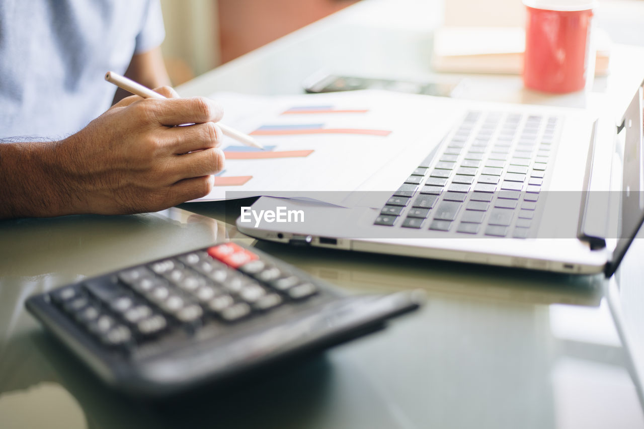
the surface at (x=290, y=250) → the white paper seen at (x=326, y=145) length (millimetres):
133
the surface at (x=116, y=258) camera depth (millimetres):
586
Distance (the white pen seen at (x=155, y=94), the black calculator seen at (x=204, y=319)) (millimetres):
233
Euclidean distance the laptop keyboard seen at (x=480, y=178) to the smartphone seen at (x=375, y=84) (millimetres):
300
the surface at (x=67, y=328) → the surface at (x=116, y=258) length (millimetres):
113
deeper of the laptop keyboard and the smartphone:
smartphone
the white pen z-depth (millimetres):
654
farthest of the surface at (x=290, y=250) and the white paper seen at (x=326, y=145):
white paper seen at (x=326, y=145)
